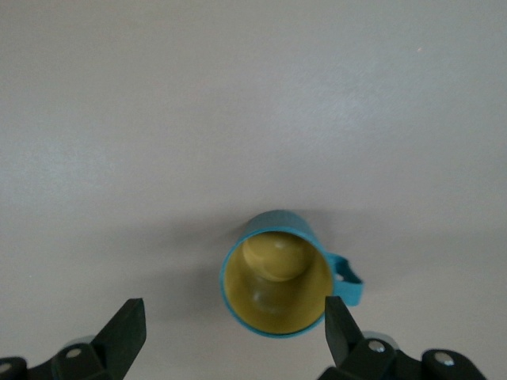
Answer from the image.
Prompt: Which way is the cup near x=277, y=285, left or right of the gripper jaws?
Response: right

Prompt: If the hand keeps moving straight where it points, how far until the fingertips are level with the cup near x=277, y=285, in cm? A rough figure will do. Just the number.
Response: 13

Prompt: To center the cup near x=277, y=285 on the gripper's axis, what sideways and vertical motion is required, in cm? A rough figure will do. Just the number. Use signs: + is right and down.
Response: (3, 5)

